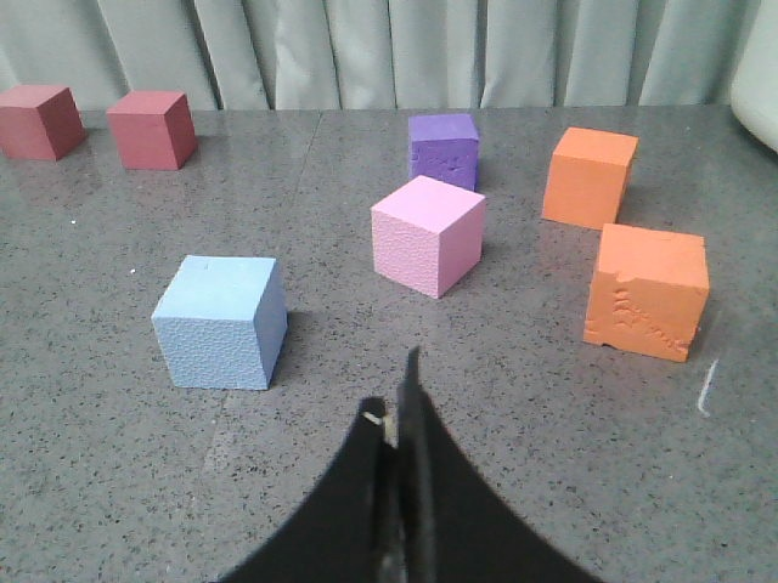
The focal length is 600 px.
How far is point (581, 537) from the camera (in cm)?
29.3
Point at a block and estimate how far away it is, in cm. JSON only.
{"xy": [220, 315], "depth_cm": 34.3}
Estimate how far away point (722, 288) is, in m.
0.441
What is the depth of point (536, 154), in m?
0.624
